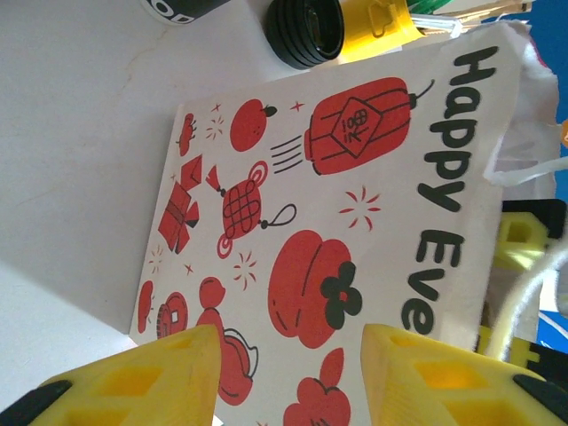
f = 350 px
<question>How far off is the point at (248, 108) from whoever took this picture? Answer in a sentence.</question>
<answer>That's 24.4 cm.</answer>
<question>How far off is the point at (245, 75) from whoever took this picture? Answer in a sentence.</question>
<answer>That's 39.5 cm.</answer>
<question>How far off is the point at (132, 70) from whoever took this picture? Answer in a sentence.</question>
<answer>That's 30.5 cm.</answer>
<question>How far off is the point at (33, 50) from whoever took this picture? Answer in a sentence.</question>
<answer>That's 25.4 cm.</answer>
<question>How far off is the point at (388, 42) from whoever took this picture? Answer in a sentence.</question>
<answer>That's 48.0 cm.</answer>
<question>How far off is the point at (287, 405) from whoever took this picture? Answer in a sentence.</question>
<answer>That's 16.4 cm.</answer>
<question>Estimate the camera's range to the point at (413, 211). Tell me briefly.</question>
<answer>Estimated at 14.6 cm.</answer>
<question>How far from the point at (33, 50) is the point at (413, 211)? Answer in a sentence.</question>
<answer>I'd say 28.7 cm.</answer>
